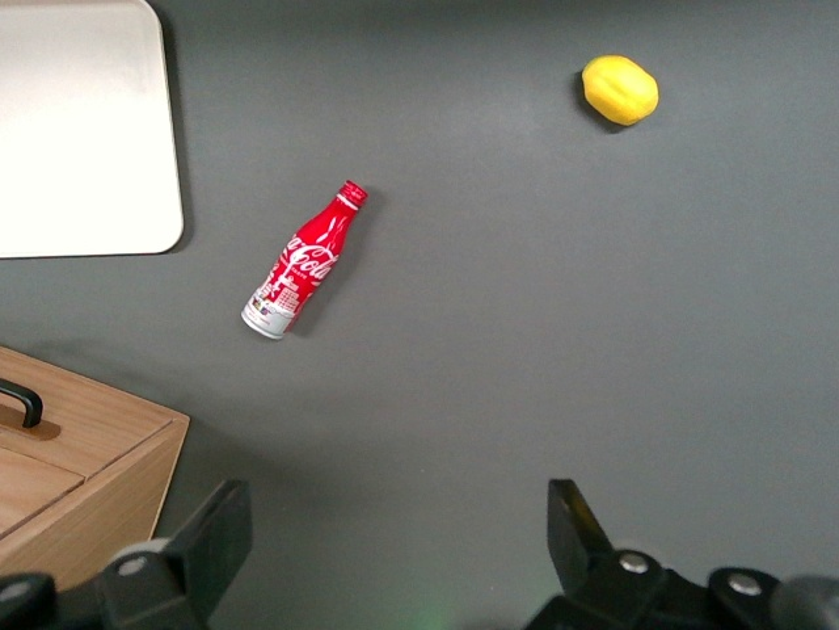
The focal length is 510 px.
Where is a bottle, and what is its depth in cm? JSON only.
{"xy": [303, 263], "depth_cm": 52.2}
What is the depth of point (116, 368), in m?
0.597
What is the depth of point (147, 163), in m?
0.557
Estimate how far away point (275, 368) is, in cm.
59.8
